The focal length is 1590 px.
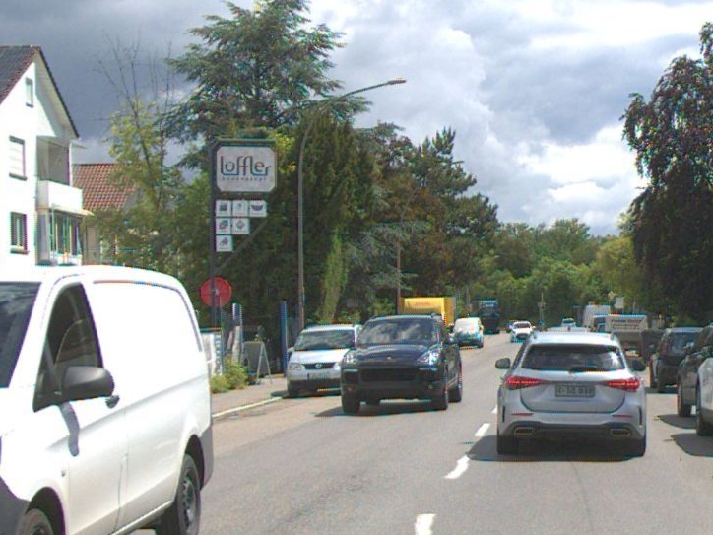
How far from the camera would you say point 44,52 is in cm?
6777

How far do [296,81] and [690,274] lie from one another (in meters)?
17.8

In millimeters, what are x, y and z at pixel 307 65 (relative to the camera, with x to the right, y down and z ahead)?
(-1763, -7221, 61128)

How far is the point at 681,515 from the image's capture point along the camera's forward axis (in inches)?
512

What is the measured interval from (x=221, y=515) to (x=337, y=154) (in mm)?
44594

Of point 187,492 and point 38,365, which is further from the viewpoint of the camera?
point 187,492

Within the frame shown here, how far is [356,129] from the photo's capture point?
206 ft

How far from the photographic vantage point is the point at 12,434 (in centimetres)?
833

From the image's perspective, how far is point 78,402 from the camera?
9011 millimetres

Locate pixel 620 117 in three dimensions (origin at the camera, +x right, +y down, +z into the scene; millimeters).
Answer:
(11150, -6085, 66887)

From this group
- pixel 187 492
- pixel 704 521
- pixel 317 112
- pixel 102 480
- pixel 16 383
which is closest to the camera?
pixel 16 383

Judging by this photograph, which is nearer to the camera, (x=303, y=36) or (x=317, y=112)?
(x=317, y=112)

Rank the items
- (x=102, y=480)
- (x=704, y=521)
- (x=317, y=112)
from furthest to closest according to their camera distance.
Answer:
(x=317, y=112)
(x=704, y=521)
(x=102, y=480)

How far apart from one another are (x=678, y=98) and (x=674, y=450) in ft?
160

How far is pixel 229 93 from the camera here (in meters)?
62.2

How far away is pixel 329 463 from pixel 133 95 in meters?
47.9

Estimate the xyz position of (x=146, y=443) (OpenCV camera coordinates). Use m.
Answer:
(-1.27, 1.03, 9.98)

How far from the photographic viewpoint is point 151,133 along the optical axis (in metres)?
65.0

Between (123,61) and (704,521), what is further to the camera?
(123,61)

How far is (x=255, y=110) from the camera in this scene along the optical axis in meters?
62.6

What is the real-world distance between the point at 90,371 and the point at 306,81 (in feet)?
171

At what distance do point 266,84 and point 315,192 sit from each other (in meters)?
6.84

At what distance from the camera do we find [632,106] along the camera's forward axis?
216 feet
